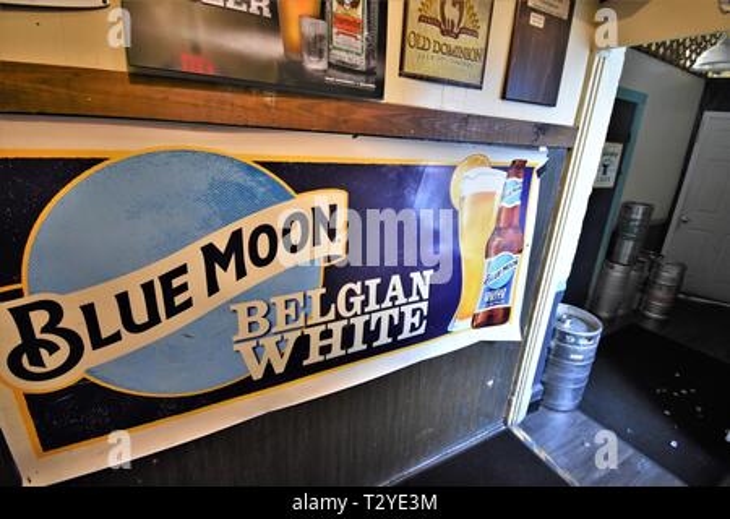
I want to know how far the spot at pixel [651, 315] is from the camera.
Options: 0.41m | 3.48m | 1.71m | 0.84m
3.48m
Distance of the stack of kegs located at [623, 265] from the lens?
Options: 3.32m | 2.02m
3.32m
how far away is the metal keg located at [570, 357] from the camera in this shot
Options: 4.67m | 1.13m | 2.30m
2.30m
How much distance separates the camera from the spot at pixel [623, 273]?
Options: 5.71m | 16.87m | 9.81m | 3.32m
3.32m
The metal keg located at [570, 357] is how far from the stack of kegs located at [623, 265]?
Options: 1.47m | 2.56m
1.47m
Estimate, in the real 3D scene, the distance from the spot at pixel [459, 91] to the spot at pixel [623, 273].
Options: 5.66m | 2.63m
2.63m
does the spot at pixel [459, 91] sit further than 0.9m away from the lens
Options: Yes | No
Yes
What is the distance between the camera and the spot at pixel [180, 192]?
Options: 0.41m | 1.17m | 0.69m
1.17m
